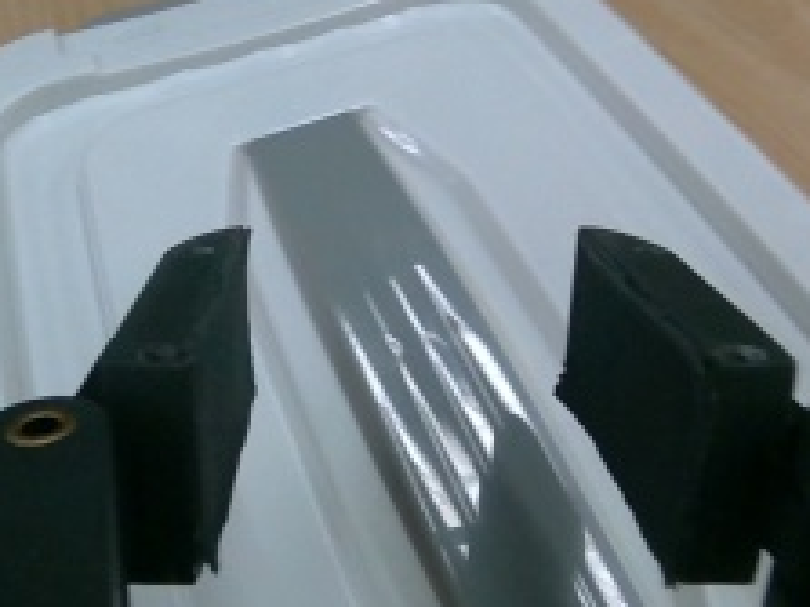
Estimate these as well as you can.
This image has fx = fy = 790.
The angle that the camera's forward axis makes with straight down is 33°.
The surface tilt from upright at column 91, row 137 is 77°.
